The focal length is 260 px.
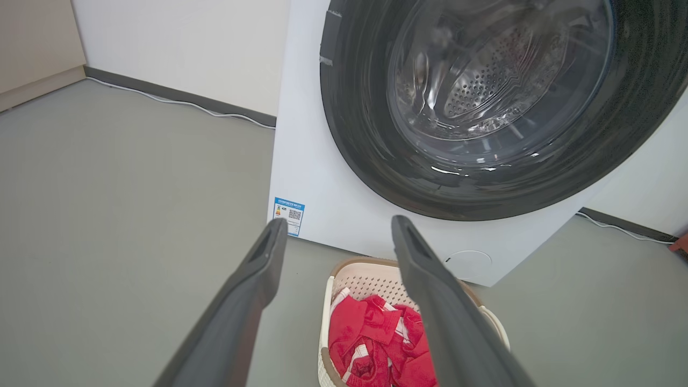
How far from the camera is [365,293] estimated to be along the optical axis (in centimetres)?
57.9

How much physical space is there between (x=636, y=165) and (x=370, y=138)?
1.212m

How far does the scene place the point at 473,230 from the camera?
1.943 ft

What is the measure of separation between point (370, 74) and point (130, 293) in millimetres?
574

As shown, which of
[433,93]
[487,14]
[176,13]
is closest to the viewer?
[487,14]

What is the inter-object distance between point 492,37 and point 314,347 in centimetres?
62.8

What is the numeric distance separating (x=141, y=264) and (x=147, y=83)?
0.896 meters

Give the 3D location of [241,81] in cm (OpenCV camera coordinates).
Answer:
(-39.6, -46.7, 100.7)

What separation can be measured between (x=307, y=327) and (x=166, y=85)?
1097 millimetres

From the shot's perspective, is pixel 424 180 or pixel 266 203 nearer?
pixel 424 180

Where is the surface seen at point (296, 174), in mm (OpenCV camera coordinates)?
(-102, -62, 573)

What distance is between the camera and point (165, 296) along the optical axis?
48.8 centimetres

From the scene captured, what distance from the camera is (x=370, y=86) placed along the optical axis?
0.428 meters

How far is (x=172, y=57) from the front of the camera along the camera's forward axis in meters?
0.981

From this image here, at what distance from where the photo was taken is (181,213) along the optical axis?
63.5 cm

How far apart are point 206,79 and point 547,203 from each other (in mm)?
1166

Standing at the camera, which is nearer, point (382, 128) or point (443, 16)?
point (443, 16)

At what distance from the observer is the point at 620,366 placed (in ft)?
2.224

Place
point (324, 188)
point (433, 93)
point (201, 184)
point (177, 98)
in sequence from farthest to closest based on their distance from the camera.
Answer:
point (177, 98) → point (201, 184) → point (324, 188) → point (433, 93)

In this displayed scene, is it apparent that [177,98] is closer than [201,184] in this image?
No

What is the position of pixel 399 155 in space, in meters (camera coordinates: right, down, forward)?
(0.103, -0.088, 0.494)

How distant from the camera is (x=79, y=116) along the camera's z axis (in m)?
0.767

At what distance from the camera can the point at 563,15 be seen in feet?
1.160
